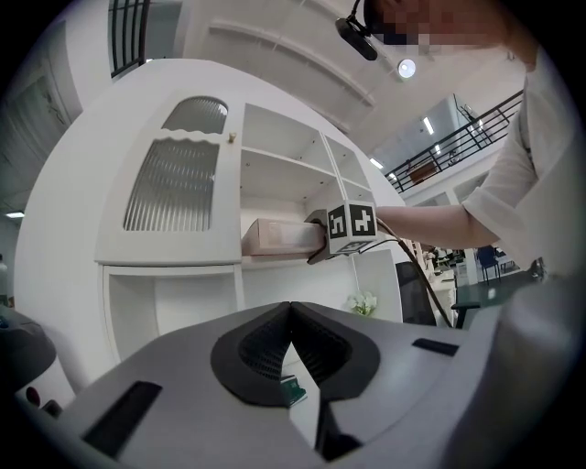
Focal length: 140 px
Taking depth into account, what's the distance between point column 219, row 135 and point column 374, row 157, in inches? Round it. Around 241 in.
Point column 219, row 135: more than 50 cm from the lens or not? No.
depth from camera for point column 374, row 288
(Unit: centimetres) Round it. Roughly 66 cm.
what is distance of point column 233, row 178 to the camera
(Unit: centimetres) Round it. Maybe 29 cm.
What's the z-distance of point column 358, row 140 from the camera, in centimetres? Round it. I'd say 413 cm.
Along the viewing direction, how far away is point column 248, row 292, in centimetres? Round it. Its depth is about 46 cm.
